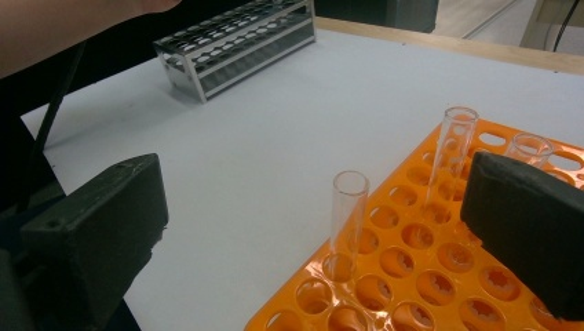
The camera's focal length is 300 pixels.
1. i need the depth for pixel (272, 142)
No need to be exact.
Approximately 0.34 meters
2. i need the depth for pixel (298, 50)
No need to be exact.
Approximately 0.52 meters
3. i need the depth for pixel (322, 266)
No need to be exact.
Approximately 0.17 meters
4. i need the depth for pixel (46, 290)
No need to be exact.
Approximately 0.05 meters
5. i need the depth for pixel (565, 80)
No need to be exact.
Approximately 0.35 meters
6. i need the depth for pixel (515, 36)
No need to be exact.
Approximately 1.92 meters
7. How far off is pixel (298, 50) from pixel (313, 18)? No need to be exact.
Approximately 0.06 meters
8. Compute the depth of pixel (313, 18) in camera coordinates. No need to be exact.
Approximately 0.51 meters
